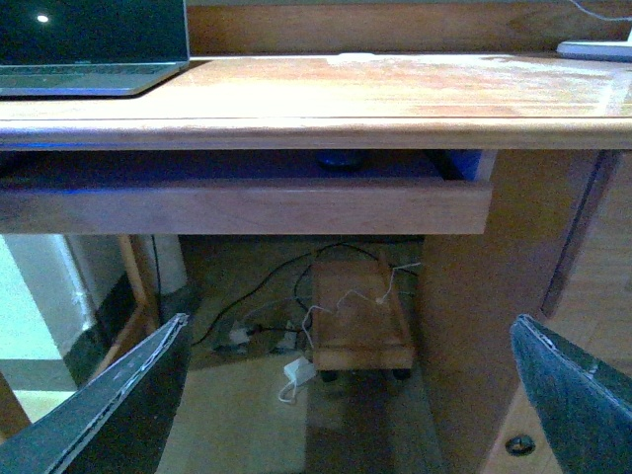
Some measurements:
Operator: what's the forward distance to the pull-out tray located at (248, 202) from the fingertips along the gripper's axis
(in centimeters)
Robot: 24.4 centimeters
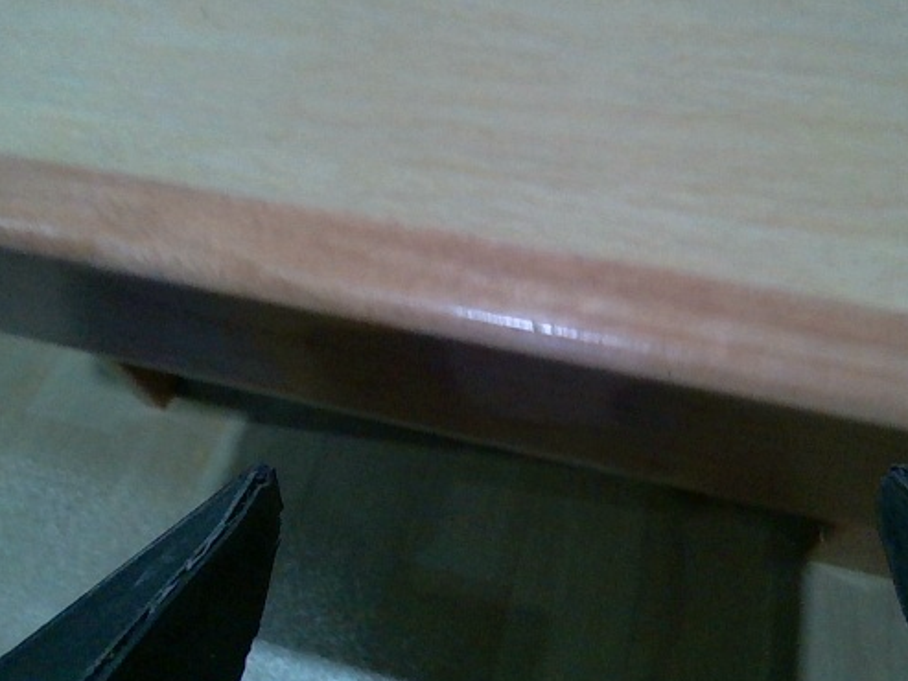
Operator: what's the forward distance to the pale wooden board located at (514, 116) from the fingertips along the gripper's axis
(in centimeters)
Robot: 10.8 centimeters
